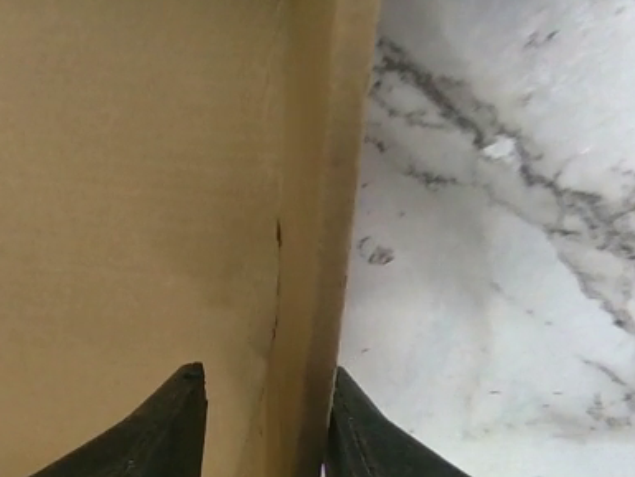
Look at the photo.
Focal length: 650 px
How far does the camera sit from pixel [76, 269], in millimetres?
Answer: Pixel [76, 269] sits about 163mm away.
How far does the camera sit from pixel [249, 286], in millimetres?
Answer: Pixel [249, 286] sits about 164mm away.
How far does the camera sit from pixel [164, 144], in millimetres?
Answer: Pixel [164, 144] sits about 148mm away.
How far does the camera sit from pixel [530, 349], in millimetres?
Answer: Pixel [530, 349] sits about 169mm away.
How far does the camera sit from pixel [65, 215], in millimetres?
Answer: Pixel [65, 215] sits about 156mm away.
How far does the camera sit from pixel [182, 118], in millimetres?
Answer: Pixel [182, 118] sits about 145mm away.
